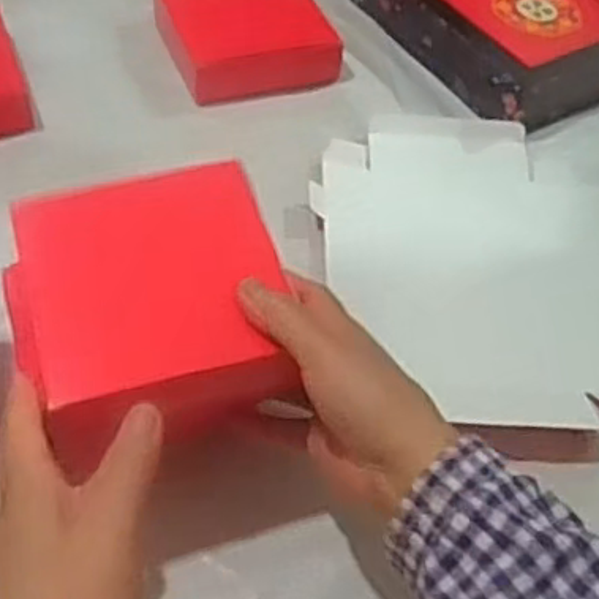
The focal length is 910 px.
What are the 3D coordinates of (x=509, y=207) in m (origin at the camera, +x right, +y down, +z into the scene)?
(0.160, -0.070, 0.685)

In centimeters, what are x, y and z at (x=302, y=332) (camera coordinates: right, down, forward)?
(0.2, 1.4, 42.0)

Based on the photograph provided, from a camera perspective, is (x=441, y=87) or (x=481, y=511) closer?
(x=481, y=511)

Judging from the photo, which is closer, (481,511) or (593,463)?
(481,511)

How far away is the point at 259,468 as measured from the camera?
1.740 ft

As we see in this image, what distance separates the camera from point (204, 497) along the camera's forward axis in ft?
1.70

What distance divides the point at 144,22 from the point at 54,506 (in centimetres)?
51.9

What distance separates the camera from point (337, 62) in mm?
731

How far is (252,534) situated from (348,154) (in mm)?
297

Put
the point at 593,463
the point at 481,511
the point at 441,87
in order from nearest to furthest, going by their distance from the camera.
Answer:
the point at 481,511, the point at 593,463, the point at 441,87

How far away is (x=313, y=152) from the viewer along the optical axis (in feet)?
2.23

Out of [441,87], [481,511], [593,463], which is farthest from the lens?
[441,87]

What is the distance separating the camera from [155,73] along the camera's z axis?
0.73 meters

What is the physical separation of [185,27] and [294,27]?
3.53 inches

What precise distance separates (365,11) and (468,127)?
16.9 cm

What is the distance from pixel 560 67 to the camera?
70.3 centimetres

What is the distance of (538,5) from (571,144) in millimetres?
135

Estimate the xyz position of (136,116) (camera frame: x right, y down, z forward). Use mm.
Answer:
(-128, -145, 701)

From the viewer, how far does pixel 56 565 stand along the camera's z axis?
32.9 cm

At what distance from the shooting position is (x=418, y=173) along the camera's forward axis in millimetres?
690

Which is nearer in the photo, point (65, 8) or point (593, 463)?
point (593, 463)

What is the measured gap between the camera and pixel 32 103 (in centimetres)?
69.5

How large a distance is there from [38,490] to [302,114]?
42.3 centimetres
